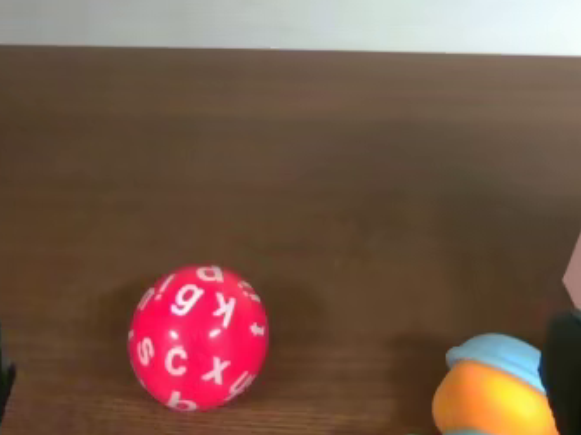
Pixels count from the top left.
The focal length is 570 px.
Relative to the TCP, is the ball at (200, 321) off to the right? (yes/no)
no
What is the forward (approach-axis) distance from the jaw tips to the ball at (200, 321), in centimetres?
That'd be 11.1 cm.
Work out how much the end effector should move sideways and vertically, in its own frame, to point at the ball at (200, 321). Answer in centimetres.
The sideways and vertical offset from the gripper's axis to the ball at (200, 321) is 3.4 cm to the left and 10.1 cm down.
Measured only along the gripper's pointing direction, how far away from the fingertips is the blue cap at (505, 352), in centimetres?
10.0 cm in the pointing direction.
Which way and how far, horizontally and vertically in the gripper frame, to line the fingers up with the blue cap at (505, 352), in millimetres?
Shift 94 mm to the right and 108 mm down.
